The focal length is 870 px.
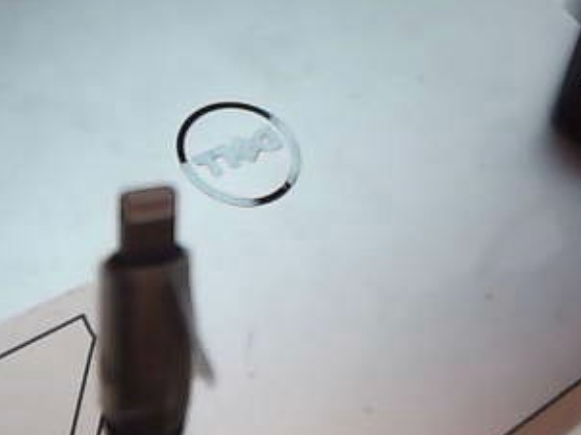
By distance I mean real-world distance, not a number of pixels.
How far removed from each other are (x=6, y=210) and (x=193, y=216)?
55 millimetres

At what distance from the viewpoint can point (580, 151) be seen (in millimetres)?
318

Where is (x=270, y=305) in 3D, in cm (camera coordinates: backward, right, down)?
(-25.3, -0.6, 2.5)

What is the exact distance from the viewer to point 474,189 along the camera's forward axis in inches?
11.67

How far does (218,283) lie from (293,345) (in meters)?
0.028

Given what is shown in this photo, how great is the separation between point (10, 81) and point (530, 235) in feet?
0.573

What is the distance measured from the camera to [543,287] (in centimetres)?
28.2

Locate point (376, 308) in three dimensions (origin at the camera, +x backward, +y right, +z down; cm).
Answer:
(-26.2, 2.5, 2.7)

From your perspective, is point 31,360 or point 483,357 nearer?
point 31,360

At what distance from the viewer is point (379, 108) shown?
0.999 ft

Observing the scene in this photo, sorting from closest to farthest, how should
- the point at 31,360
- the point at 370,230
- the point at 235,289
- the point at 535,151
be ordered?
the point at 31,360 → the point at 235,289 → the point at 370,230 → the point at 535,151

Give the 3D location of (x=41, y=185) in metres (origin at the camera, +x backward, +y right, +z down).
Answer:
(-0.254, -0.074, -0.009)

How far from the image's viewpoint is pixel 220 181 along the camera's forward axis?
0.889 feet

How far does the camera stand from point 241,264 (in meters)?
0.257

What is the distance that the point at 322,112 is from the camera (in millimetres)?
297

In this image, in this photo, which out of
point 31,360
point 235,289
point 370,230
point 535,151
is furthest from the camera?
point 535,151

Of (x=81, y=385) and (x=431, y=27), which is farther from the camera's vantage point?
(x=431, y=27)

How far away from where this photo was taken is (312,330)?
0.253m

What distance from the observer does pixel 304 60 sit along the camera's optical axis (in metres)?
0.307

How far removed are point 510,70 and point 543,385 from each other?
0.407ft

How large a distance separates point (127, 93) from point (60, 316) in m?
0.082

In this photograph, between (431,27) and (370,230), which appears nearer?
(370,230)

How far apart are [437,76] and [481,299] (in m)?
0.089
